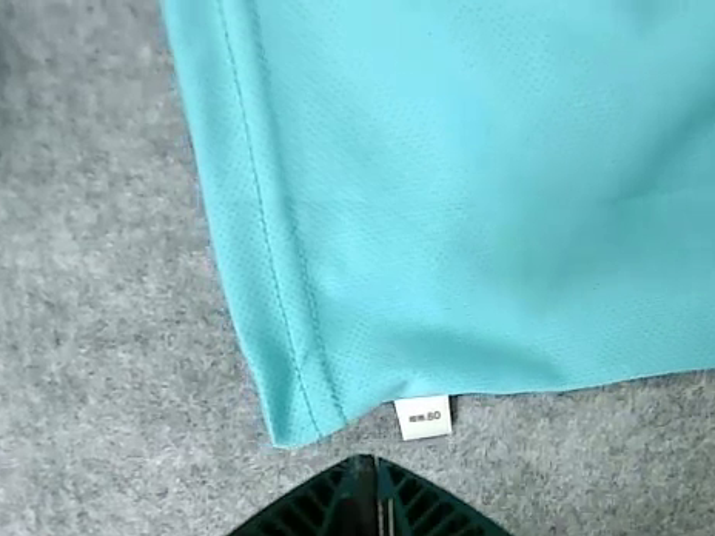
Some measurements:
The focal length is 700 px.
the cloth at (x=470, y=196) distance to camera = 169 mm
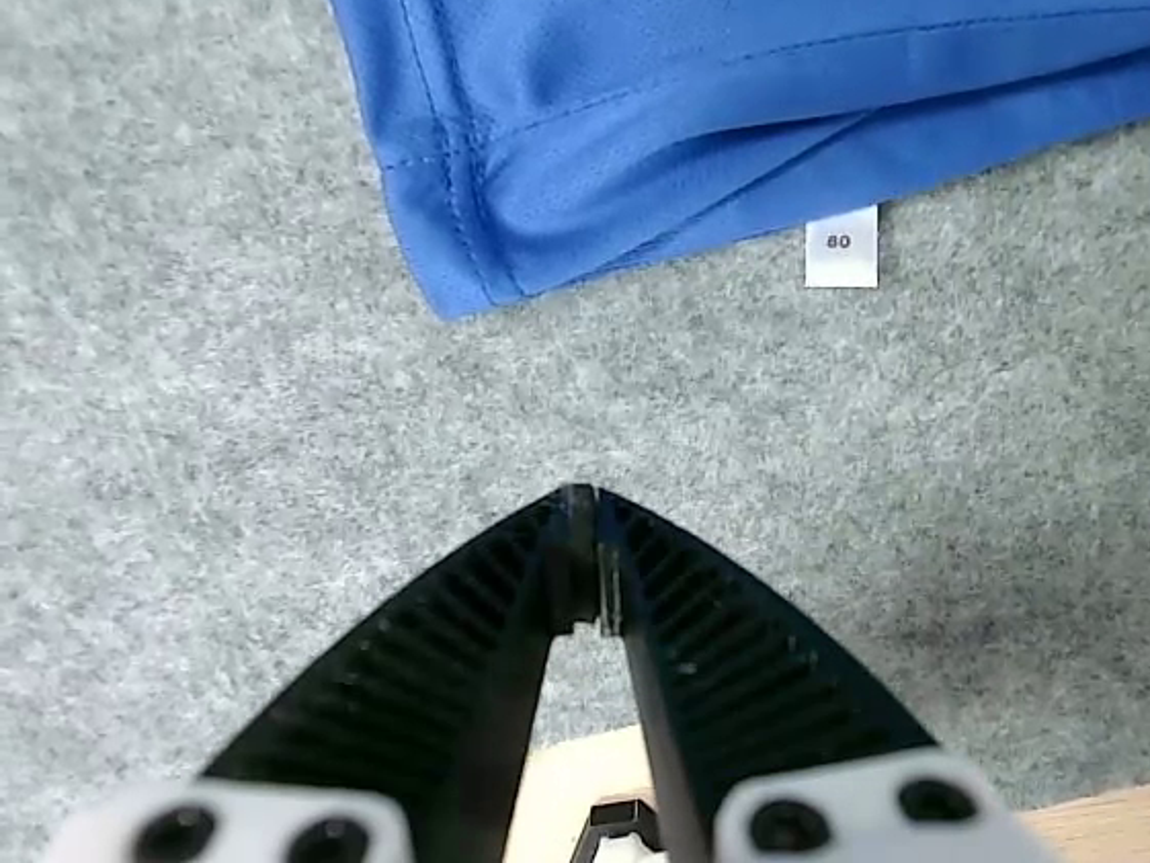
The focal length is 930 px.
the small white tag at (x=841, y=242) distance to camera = 190 mm
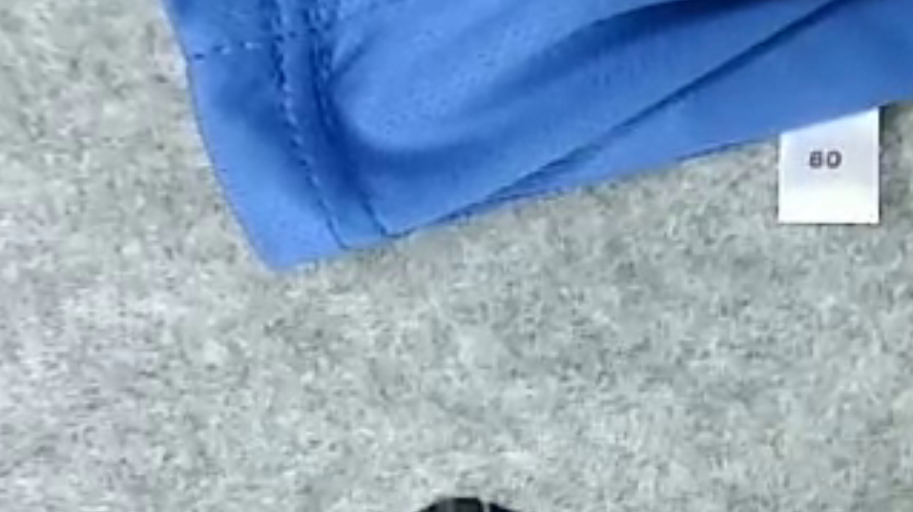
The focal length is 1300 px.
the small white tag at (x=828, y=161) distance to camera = 190 mm
